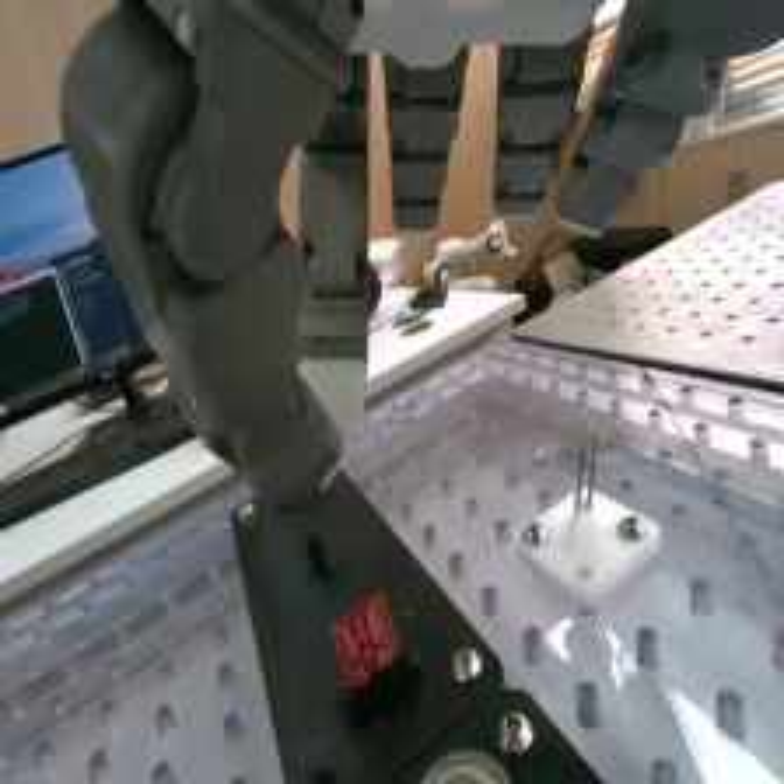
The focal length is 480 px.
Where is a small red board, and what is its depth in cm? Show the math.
Pixel: (369, 642)
Endpoints: (338, 649), (396, 634)
Size in the image = sqrt((396 - 338)**2 + (649 - 634)**2) = 60 px
Actual size ~ 1.9 cm
Depth = focal length * actual size / size in the image = 480 * 1.9 / 60 = 15.2 cm
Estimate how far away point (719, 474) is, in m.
0.20
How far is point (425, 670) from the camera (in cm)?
15.7
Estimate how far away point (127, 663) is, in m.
0.23
